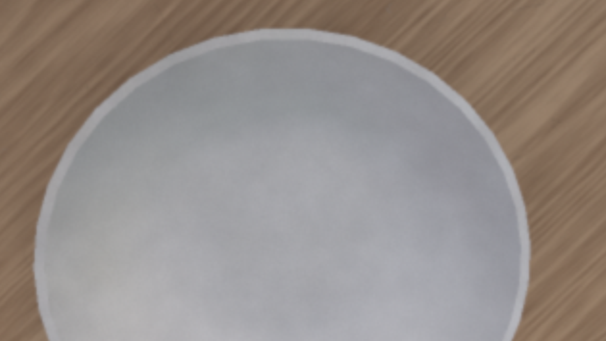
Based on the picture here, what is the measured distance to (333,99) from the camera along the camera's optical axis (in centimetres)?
22.5

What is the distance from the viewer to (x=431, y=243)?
9.52 inches

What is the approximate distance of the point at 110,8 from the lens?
0.229m

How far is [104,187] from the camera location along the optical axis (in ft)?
0.737

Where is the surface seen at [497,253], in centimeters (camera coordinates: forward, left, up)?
(22.5, -6.6, -2.8)

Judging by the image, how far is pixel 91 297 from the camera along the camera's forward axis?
23.2 cm

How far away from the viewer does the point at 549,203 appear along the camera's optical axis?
0.808ft

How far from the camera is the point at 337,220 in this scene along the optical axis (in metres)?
0.243

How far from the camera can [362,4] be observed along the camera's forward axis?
22.8cm
